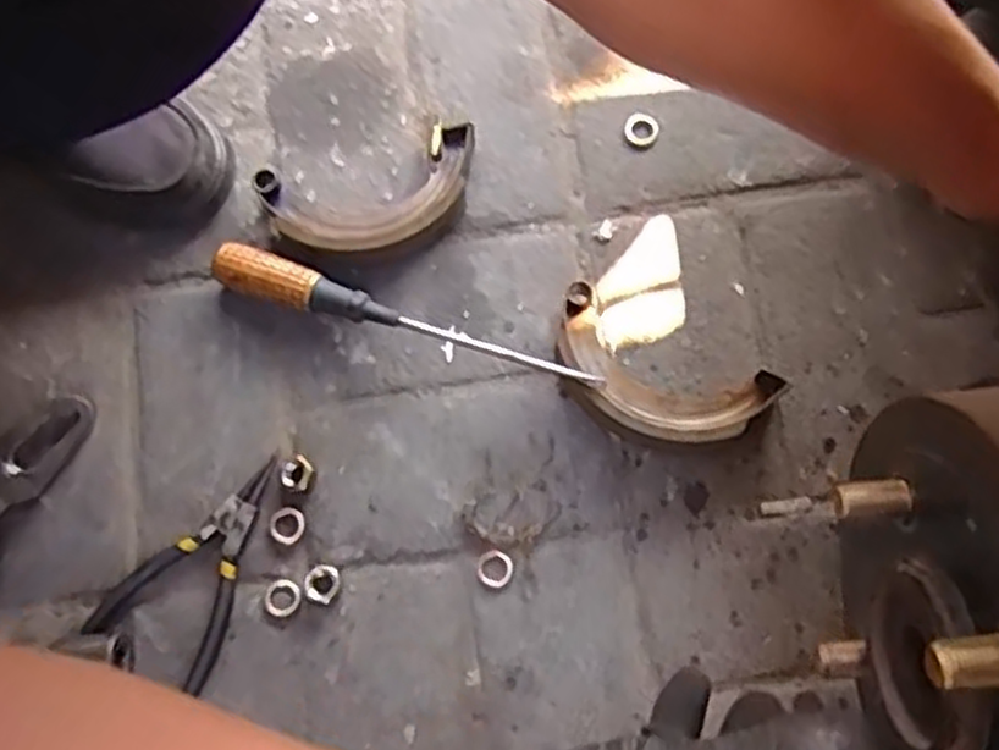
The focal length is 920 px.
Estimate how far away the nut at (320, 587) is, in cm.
54.5
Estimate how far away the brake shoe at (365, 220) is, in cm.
58.8
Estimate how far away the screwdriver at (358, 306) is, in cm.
56.9
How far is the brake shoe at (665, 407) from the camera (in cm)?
55.0
